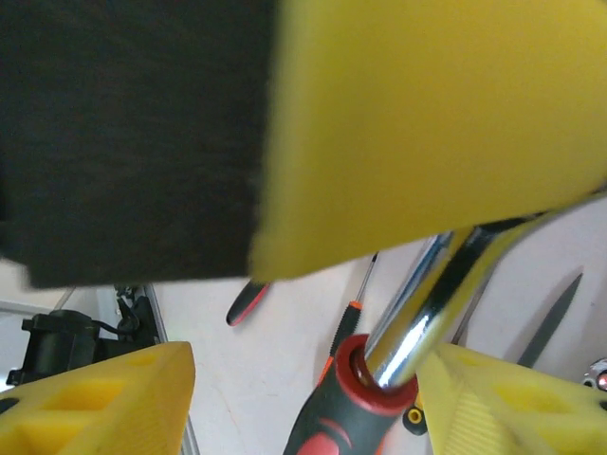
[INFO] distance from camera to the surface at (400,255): 0.295 m
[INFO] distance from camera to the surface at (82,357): 0.377 m
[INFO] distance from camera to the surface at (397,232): 0.037 m
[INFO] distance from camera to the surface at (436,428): 0.083 m
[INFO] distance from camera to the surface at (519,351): 0.224 m
